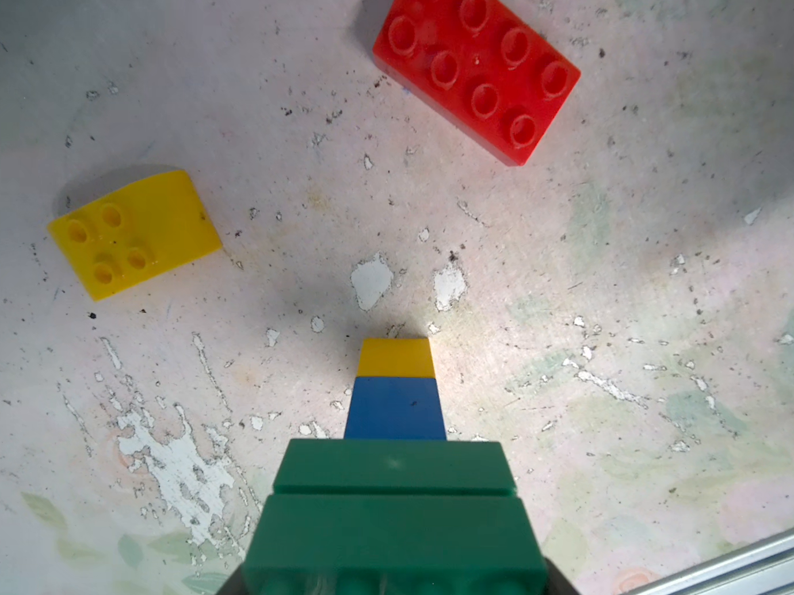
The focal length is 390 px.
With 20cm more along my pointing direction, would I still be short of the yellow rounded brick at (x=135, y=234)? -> no
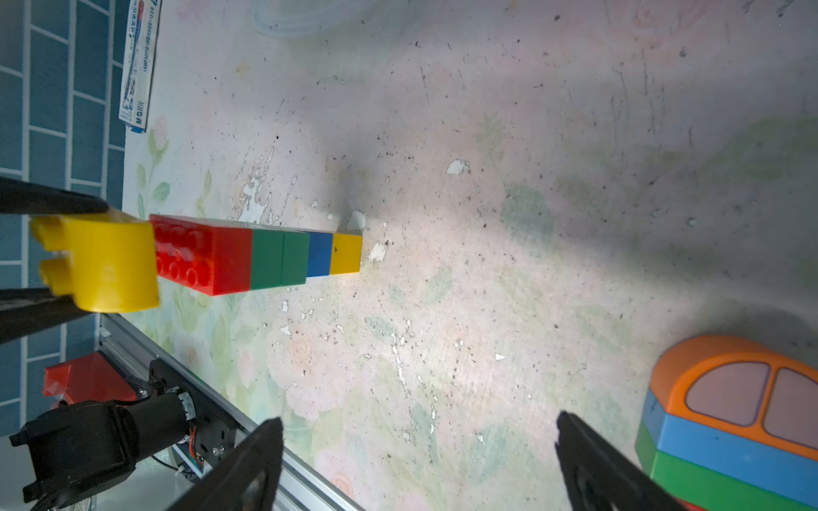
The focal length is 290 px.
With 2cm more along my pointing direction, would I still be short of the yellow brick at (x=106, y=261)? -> yes
